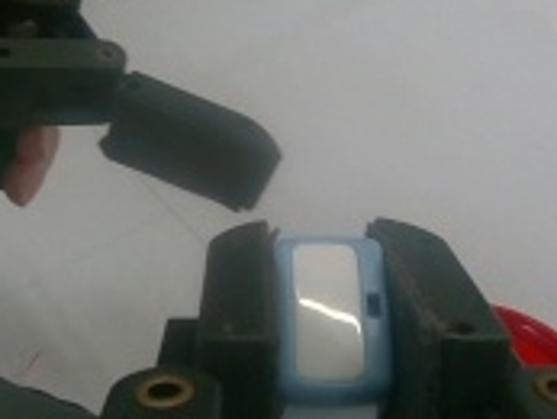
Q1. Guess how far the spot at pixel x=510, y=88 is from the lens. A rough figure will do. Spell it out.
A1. Thirty-four centimetres

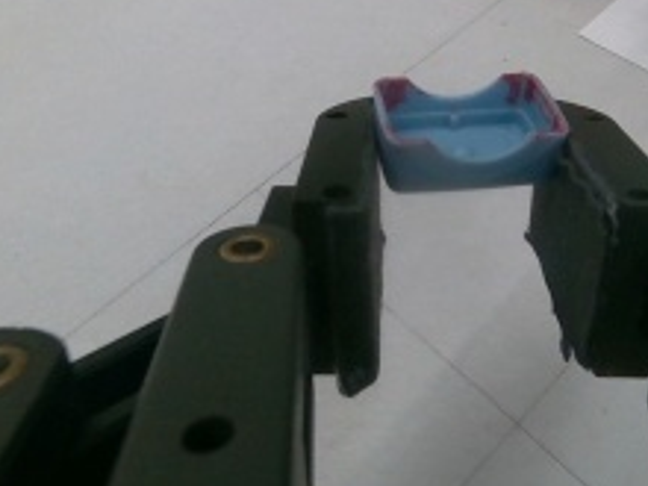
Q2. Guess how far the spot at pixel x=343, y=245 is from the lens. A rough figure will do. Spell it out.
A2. Eight centimetres

